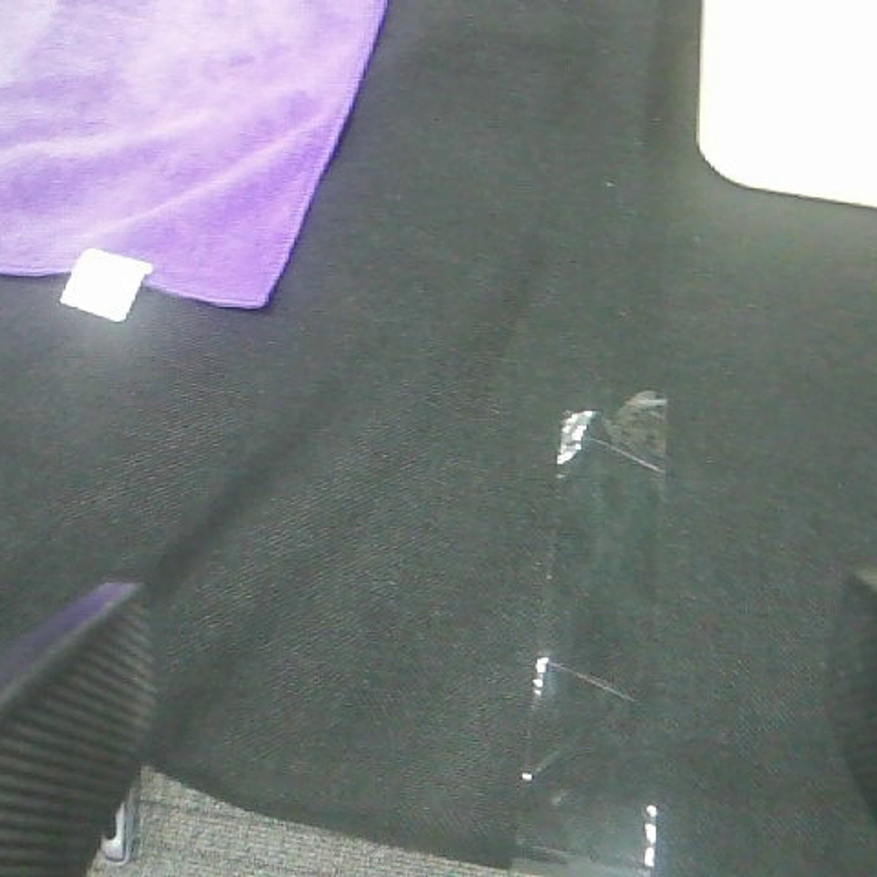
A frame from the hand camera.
Q: I'm teleoperating. How do I nudge the gripper in its own frame to get to the towel at 143,128?
(A) left by 16.5 cm / up by 3.8 cm / forward by 38.4 cm
(B) left by 16.5 cm / down by 3.8 cm / forward by 38.4 cm
(C) right by 16.5 cm / down by 3.8 cm / forward by 38.4 cm
(D) right by 16.5 cm / up by 3.8 cm / forward by 38.4 cm
A: A
